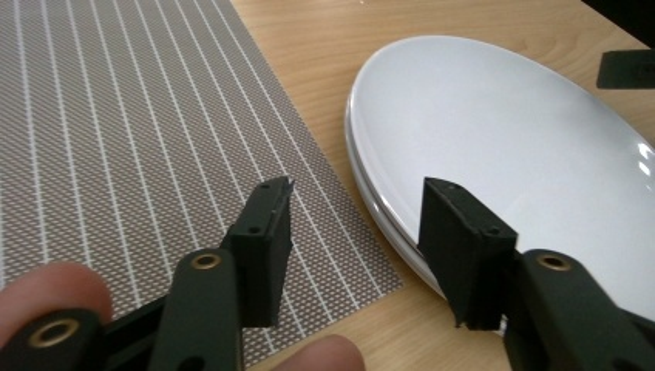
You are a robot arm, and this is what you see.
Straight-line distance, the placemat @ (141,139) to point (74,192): 1.5in.
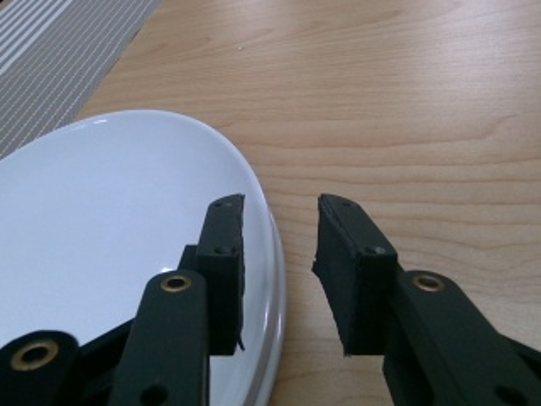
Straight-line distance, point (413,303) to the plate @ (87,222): 6.6in.
